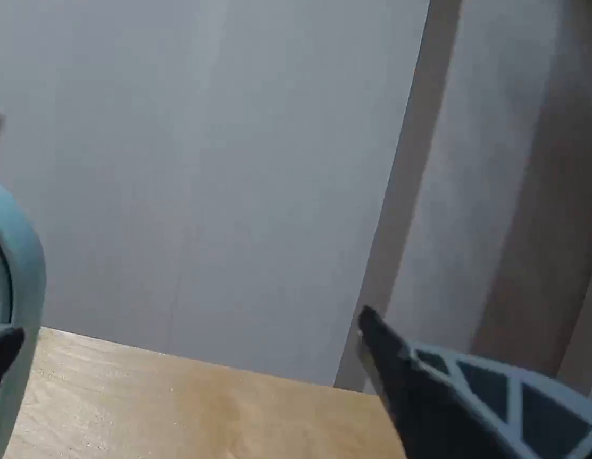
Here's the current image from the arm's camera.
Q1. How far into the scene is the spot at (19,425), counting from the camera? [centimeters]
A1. 31.2 centimeters

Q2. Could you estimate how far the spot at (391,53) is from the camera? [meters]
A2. 1.338 meters

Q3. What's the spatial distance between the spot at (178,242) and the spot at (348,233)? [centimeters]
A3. 51.3 centimeters

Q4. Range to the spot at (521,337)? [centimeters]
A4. 180.6 centimeters

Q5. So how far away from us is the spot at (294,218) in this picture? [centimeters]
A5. 141.0 centimeters

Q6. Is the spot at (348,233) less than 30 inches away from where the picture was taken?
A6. no

